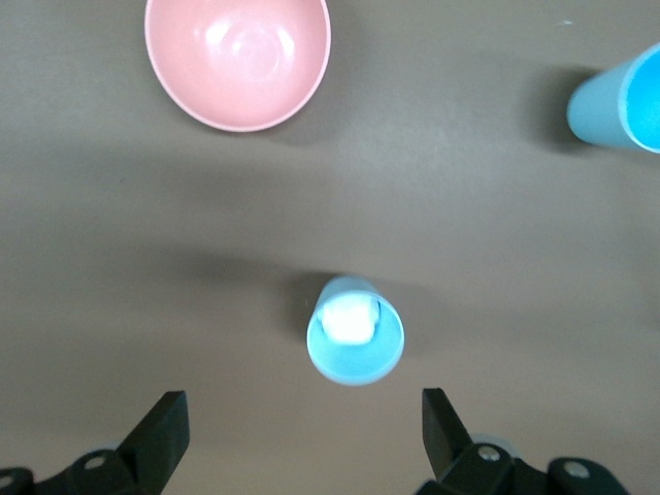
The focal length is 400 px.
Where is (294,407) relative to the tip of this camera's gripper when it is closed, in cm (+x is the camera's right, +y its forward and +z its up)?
(-2.9, 25.3, -10.6)

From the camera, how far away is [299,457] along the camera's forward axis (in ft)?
1.412

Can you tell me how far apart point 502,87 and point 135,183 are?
33.9 cm

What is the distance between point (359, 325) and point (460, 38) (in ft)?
0.871

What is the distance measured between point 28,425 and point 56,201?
0.798 feet

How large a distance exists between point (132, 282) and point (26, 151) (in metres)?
0.147

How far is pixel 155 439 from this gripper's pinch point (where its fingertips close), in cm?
6.1

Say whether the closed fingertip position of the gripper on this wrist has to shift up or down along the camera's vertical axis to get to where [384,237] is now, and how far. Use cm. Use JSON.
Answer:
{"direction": "up", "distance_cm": 7.1}

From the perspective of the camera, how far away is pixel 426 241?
37.8 centimetres

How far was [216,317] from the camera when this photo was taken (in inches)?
15.40

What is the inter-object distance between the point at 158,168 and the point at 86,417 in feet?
0.899

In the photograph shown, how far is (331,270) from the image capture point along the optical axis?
0.383 m

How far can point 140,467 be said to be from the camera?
0.372 feet

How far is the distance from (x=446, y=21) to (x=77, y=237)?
0.383 metres

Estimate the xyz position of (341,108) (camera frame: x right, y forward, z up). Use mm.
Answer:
(8, 350, 123)

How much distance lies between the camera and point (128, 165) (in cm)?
35.7

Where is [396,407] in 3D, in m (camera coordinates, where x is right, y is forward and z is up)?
(0.067, 0.419, -0.167)

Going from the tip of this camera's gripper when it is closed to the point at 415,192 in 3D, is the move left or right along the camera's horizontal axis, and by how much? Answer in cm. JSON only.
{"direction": "right", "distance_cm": 8.7}

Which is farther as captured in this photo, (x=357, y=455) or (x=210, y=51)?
(x=357, y=455)

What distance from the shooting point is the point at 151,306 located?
0.387 meters

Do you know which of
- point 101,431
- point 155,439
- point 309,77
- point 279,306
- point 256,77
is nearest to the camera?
point 155,439

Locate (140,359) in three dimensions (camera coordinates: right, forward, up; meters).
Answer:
(-0.193, 0.400, -0.111)

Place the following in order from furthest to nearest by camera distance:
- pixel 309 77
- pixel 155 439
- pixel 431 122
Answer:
pixel 431 122 > pixel 309 77 > pixel 155 439

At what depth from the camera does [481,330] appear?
1.314 ft

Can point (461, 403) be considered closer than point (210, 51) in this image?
No

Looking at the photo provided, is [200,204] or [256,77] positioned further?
[200,204]

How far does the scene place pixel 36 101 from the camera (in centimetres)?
34.3
